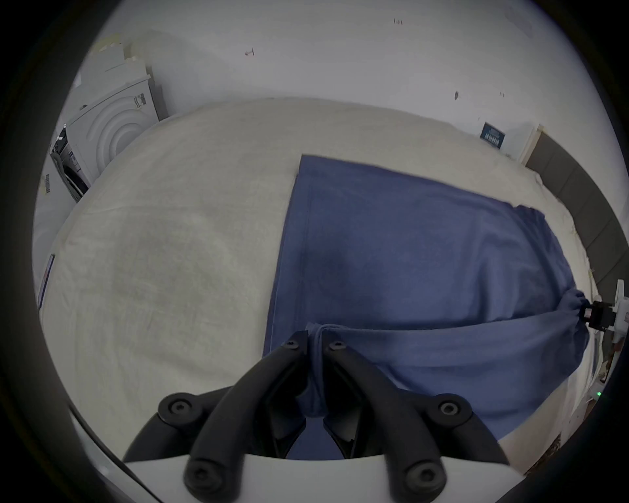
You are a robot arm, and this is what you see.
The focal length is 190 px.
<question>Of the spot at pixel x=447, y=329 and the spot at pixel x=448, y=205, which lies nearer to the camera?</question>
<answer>The spot at pixel x=447, y=329</answer>
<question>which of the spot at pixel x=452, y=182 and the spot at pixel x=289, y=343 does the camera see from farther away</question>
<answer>The spot at pixel x=452, y=182</answer>
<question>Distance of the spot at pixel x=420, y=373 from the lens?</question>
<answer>107mm</answer>
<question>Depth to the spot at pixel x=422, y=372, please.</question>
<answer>107mm</answer>
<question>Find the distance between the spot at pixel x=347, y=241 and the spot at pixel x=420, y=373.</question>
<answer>130mm</answer>
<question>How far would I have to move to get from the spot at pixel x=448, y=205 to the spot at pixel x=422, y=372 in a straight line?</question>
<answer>215mm</answer>
